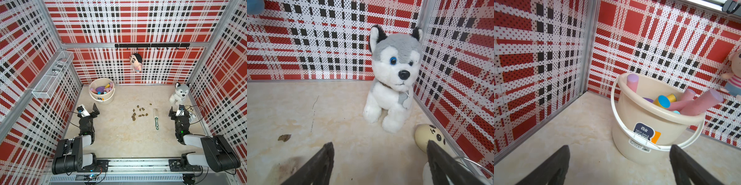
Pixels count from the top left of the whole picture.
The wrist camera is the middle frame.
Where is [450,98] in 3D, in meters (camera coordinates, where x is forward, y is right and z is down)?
(0.336, 0.277, 0.019)

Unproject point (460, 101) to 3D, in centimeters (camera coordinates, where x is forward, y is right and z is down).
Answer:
(30.0, 28.2, 2.5)

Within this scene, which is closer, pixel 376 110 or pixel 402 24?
pixel 376 110

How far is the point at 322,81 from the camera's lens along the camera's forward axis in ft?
1.551

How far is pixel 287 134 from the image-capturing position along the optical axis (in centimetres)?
26.2

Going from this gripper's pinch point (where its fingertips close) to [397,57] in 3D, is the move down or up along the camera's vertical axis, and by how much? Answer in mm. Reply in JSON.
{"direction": "up", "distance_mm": 112}

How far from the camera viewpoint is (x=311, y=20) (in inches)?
16.01

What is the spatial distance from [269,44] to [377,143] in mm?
530

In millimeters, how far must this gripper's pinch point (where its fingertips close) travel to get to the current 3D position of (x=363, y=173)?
150

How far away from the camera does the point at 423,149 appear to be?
0.238m

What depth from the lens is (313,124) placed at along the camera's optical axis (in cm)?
29.1

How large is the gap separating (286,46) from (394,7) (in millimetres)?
459

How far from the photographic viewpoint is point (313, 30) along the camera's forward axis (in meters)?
0.428

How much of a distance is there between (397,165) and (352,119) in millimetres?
159

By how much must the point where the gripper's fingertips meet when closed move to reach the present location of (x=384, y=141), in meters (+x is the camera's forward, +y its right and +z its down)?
(0.165, 0.028, 0.065)

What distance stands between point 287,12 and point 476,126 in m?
0.689

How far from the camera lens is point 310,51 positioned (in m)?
0.469

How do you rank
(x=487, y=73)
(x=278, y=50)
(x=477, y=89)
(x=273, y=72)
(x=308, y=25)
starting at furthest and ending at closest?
(x=273, y=72)
(x=278, y=50)
(x=308, y=25)
(x=477, y=89)
(x=487, y=73)

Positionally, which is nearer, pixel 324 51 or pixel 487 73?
pixel 487 73

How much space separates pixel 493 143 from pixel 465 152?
85 millimetres

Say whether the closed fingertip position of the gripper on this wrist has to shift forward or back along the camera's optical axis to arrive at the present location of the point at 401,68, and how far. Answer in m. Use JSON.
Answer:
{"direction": "forward", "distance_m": 0.098}

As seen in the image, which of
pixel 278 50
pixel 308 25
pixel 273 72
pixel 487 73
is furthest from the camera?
pixel 273 72

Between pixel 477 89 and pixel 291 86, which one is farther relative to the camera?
pixel 291 86

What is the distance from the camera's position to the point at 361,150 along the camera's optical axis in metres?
0.241

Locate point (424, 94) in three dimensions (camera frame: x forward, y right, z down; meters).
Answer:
(0.469, 0.254, 0.011)

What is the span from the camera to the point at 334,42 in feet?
1.510

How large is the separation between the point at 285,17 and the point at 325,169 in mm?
508
